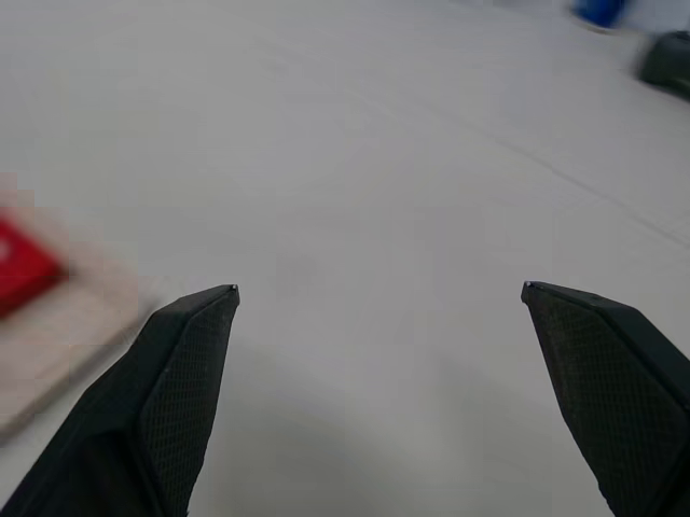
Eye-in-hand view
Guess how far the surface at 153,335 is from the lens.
roughly 70 mm
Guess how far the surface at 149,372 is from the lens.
roughly 63 mm
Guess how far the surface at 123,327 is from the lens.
roughly 131 mm
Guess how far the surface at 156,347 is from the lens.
roughly 67 mm
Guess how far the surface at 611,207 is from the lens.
roughly 265 mm
